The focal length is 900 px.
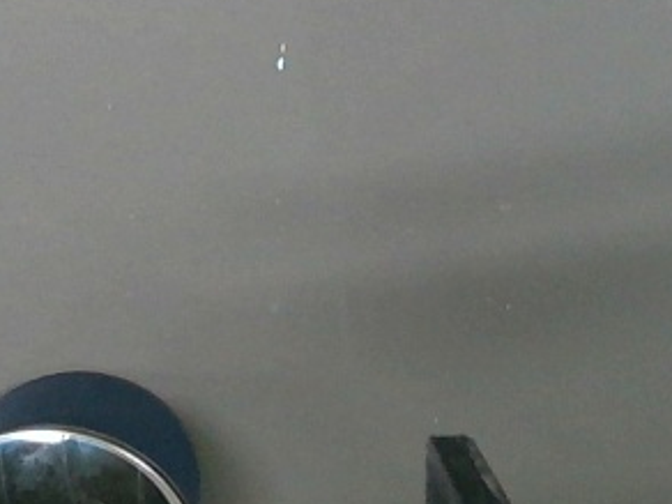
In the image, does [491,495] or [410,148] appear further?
[410,148]

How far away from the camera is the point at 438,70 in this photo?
1.763 ft

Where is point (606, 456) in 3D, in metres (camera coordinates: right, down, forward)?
(0.175, 0.133, 0.628)

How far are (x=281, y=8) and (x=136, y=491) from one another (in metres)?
0.290

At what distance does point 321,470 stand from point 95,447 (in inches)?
6.79

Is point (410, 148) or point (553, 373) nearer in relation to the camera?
point (410, 148)

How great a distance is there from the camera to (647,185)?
0.572 meters

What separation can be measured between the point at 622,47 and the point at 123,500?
1.288 feet

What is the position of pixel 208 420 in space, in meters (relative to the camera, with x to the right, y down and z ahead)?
(-0.085, 0.109, 0.594)

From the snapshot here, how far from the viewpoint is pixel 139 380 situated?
58.1 centimetres

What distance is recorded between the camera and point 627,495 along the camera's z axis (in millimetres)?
638

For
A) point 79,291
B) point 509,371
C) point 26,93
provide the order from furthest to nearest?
point 509,371 → point 79,291 → point 26,93

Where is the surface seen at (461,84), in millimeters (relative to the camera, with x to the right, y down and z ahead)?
(74, -102, 541)

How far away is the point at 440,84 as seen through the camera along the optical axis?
0.540 metres

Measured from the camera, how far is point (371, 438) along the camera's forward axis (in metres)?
0.609

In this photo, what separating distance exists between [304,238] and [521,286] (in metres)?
0.140

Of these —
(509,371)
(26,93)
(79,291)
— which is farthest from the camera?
(509,371)

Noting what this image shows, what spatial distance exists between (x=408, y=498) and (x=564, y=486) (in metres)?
0.104

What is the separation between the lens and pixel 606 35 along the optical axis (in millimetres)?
541

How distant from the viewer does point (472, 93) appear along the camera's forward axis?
54.4 cm

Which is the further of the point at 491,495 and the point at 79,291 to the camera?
the point at 79,291

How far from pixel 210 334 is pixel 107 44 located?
195 millimetres

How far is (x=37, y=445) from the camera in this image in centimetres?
49.2
